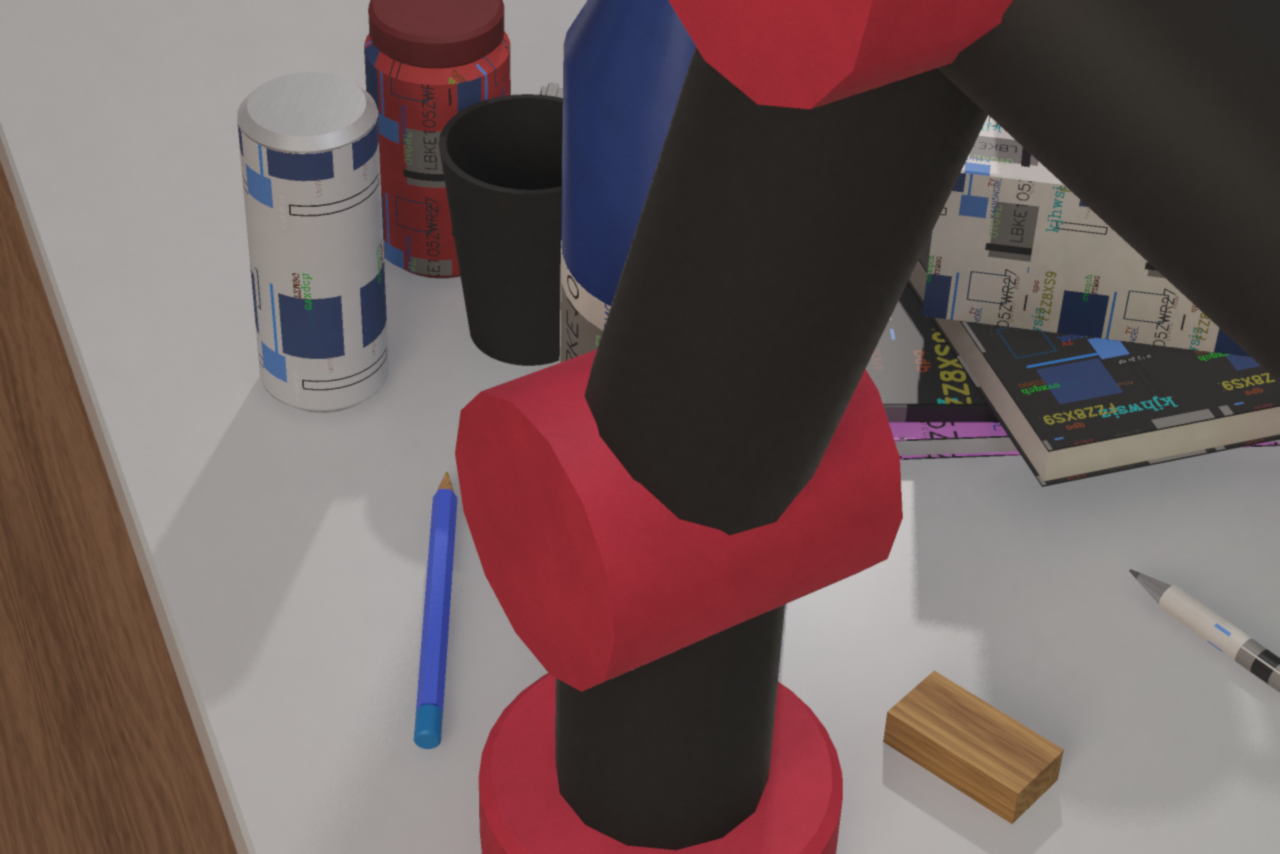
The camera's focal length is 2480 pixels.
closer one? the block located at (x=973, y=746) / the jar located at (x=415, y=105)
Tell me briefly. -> The block is closest.
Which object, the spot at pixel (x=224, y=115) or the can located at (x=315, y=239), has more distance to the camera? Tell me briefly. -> I think the spot at pixel (x=224, y=115).
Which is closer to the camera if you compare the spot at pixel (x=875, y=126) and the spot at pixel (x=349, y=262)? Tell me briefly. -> Looks like the spot at pixel (x=875, y=126).
